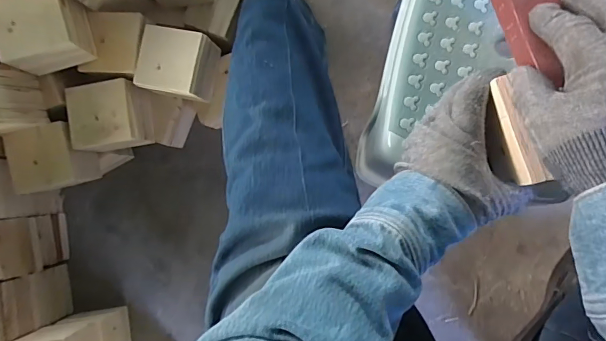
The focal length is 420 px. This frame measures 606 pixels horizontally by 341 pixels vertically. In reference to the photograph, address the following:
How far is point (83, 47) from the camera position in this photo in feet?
2.152

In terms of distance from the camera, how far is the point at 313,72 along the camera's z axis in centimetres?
60.2

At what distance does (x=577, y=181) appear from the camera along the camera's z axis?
0.258 metres

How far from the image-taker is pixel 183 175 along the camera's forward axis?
2.654 ft

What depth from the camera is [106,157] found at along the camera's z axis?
781 millimetres

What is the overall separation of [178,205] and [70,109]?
0.795ft

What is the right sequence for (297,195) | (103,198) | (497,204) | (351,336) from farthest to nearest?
(103,198) → (297,195) → (497,204) → (351,336)

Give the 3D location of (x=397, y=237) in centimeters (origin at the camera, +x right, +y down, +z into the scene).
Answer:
(7.4, 5.1, 32.8)

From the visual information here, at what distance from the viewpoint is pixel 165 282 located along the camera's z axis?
818 mm

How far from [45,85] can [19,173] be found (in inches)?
5.84

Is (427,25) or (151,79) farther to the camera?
(151,79)

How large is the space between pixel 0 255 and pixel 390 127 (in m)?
0.689

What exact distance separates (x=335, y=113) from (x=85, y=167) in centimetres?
44.0

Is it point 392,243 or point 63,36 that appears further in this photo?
point 63,36

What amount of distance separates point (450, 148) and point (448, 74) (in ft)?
0.395

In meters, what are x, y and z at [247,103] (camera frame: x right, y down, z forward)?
(-0.068, -0.084, 0.526)

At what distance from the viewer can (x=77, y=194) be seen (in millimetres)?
863

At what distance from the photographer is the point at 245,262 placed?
42.2 cm

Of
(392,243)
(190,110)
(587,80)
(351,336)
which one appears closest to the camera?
(587,80)

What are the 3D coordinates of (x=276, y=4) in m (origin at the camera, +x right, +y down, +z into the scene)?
(-0.038, -0.244, 0.612)

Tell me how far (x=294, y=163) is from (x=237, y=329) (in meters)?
0.205

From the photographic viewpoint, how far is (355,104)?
2.458 ft

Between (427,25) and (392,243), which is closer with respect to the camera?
(392,243)
